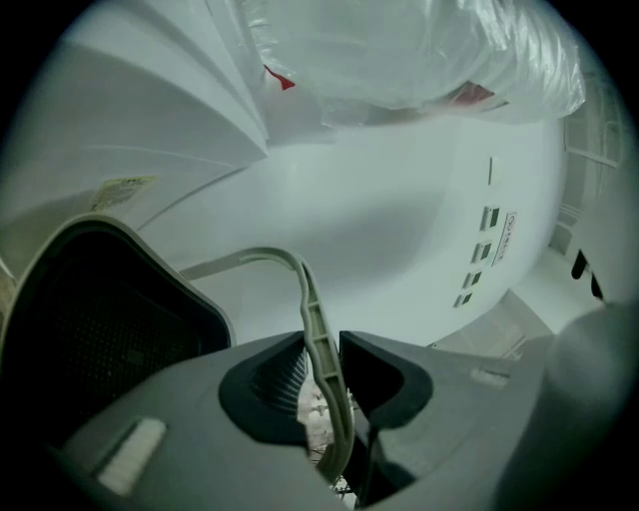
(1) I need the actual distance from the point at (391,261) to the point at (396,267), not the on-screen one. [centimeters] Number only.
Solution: 3
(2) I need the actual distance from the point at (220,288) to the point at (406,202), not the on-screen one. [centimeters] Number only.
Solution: 46
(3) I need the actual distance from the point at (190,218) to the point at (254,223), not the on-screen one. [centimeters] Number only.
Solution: 13
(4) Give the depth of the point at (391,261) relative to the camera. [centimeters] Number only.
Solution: 35
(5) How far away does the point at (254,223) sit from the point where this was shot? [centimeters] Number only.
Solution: 26
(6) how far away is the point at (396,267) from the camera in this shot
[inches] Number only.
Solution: 14
